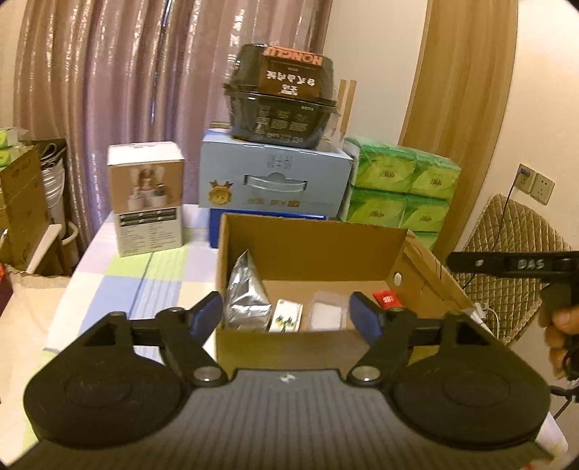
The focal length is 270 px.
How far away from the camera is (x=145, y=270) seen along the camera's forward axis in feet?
1.383

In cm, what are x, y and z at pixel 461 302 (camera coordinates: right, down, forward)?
(24.5, 10.1, 31.5)

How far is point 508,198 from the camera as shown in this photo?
697 mm

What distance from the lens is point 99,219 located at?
1.310 metres

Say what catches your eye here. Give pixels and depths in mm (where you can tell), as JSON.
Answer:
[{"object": "red sachet", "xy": [387, 298], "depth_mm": 450}, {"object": "clear plastic case", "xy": [326, 313]}, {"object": "dark food container", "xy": [282, 98], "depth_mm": 384}, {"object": "silver foil bag", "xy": [246, 293], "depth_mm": 347}, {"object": "light blue carton", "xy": [275, 179], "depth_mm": 457}, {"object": "white product box", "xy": [147, 197], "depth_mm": 401}]

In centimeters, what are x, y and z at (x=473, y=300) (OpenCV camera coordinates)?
(68.7, 25.8, 80.4)

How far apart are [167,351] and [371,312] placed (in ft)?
0.266

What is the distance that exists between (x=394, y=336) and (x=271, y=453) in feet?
0.185

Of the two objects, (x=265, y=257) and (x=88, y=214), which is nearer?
(x=265, y=257)

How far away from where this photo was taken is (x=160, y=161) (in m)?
0.383

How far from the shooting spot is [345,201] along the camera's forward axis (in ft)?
1.672

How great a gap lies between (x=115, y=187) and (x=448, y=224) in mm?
1045

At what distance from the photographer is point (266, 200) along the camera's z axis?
0.473 metres

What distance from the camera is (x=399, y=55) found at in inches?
24.79

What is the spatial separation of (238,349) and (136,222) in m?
0.312

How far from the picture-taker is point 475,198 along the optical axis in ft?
2.883

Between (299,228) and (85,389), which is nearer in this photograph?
(85,389)

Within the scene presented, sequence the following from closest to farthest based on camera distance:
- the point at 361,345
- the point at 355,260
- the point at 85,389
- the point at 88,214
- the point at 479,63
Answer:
1. the point at 85,389
2. the point at 361,345
3. the point at 355,260
4. the point at 479,63
5. the point at 88,214
